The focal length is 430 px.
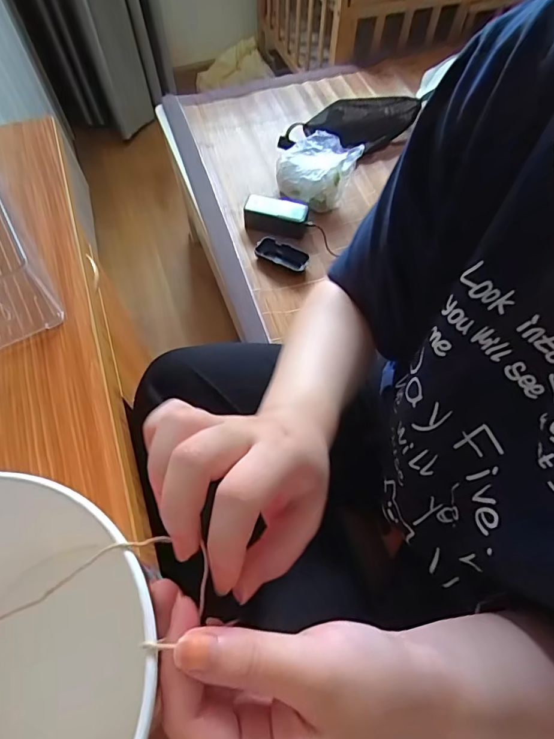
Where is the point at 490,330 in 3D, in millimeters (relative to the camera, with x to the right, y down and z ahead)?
(147, -27, 297)

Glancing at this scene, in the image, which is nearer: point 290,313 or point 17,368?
point 17,368

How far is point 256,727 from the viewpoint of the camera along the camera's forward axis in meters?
0.172

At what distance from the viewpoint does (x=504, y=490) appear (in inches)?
12.07

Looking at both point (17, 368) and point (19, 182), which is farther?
point (19, 182)

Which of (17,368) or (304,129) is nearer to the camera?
(17,368)

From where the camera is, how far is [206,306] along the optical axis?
1.553m

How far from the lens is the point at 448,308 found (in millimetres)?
302

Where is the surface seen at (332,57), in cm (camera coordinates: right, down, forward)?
(14.6, -82.3, 114.2)

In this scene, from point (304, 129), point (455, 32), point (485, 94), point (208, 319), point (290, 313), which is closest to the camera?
point (485, 94)

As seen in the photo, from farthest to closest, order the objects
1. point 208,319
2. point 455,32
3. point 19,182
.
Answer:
1. point 208,319
2. point 455,32
3. point 19,182

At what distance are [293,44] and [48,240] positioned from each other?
52.05 inches

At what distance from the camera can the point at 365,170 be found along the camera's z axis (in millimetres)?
969

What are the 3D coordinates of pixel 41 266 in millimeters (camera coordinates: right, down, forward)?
(-232, -102, 428)

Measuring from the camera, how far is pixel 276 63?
1635mm

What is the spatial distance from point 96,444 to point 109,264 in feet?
3.648

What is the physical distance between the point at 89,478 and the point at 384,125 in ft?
3.318

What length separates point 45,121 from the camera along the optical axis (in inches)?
21.51

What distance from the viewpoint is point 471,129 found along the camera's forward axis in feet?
0.880

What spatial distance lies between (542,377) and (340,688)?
8.76 inches

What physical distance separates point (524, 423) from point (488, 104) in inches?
8.09

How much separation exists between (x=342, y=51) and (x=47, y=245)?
1062 mm

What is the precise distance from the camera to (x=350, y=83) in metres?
1.099
